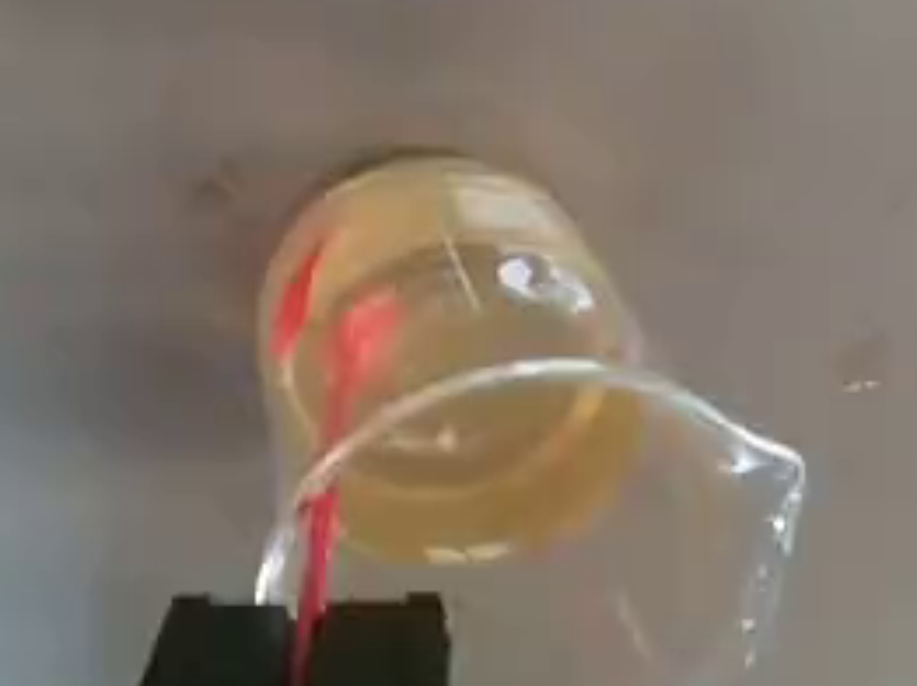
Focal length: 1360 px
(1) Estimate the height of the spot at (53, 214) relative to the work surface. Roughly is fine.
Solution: It's 0 cm up.
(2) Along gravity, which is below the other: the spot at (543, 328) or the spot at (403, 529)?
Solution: The spot at (403, 529) is lower.
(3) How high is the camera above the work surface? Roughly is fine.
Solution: The camera is at 25 cm.
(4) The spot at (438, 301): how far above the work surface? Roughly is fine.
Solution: Its height is 6 cm.
